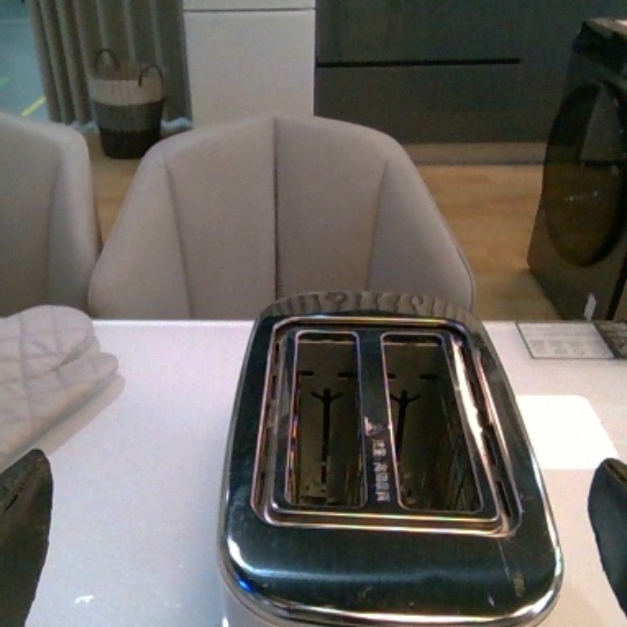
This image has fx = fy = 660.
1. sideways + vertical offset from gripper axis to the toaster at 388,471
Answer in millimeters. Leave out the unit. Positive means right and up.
[50, -148]
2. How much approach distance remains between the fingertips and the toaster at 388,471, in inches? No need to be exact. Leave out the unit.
6
